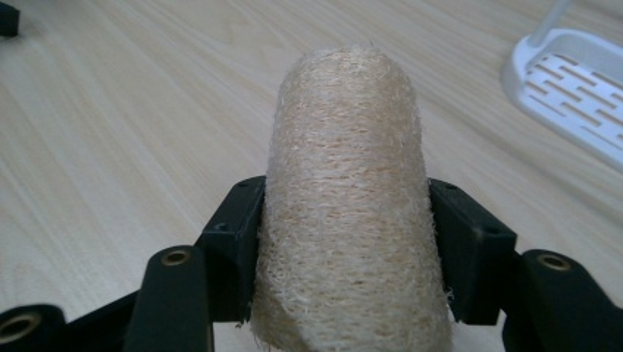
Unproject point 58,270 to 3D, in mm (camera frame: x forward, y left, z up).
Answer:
(150, 120, -45)

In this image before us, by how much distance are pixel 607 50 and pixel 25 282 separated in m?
0.34

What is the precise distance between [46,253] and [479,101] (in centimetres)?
24.7

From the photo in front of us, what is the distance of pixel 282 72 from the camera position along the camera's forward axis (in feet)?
0.68

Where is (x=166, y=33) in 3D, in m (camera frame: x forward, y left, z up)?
(0.231, 0.105, 0.104)

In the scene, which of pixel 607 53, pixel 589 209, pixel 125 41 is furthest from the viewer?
pixel 125 41

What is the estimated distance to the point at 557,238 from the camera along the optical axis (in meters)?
0.15

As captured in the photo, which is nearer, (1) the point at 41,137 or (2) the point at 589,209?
(2) the point at 589,209

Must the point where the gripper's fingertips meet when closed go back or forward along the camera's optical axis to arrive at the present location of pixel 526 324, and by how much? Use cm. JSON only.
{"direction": "back", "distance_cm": 5.3}

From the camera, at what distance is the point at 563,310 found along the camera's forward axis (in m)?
0.05

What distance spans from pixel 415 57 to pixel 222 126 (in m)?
0.13

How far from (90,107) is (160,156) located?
0.215 feet

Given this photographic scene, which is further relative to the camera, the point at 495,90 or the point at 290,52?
the point at 290,52

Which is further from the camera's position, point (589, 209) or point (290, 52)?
point (290, 52)

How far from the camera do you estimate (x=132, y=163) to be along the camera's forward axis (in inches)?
6.99

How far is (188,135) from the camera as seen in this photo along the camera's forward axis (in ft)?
0.61

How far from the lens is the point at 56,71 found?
21.6cm

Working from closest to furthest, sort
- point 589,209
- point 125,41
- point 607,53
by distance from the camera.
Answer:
point 589,209
point 607,53
point 125,41

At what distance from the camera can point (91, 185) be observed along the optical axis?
17.2 centimetres

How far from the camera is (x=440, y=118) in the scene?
0.18 meters

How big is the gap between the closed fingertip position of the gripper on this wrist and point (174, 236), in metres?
0.09

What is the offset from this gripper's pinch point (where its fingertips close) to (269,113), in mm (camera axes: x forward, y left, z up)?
(79, 33, 44)

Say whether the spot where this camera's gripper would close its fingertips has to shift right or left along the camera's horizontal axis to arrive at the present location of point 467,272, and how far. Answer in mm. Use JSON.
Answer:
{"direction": "right", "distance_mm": 25}

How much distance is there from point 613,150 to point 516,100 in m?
0.05

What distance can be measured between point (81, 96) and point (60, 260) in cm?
10.9

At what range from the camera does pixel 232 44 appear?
0.22m

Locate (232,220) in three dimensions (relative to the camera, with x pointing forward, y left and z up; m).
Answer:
(0.070, 0.017, -0.010)
